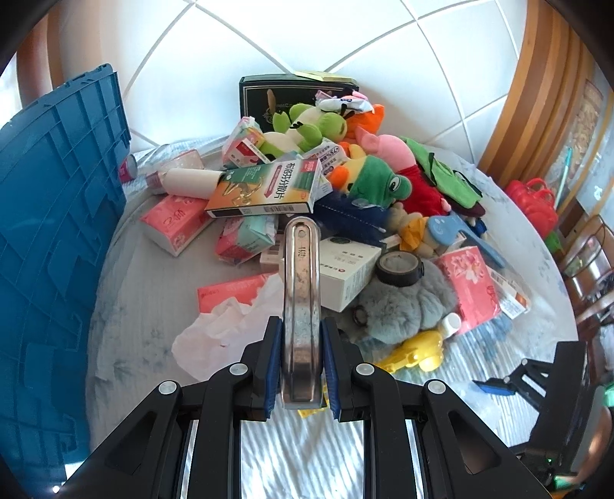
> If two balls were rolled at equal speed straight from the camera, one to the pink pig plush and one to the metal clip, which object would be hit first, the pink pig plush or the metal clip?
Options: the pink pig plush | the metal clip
the metal clip
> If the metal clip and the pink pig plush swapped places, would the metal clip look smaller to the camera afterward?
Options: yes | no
yes
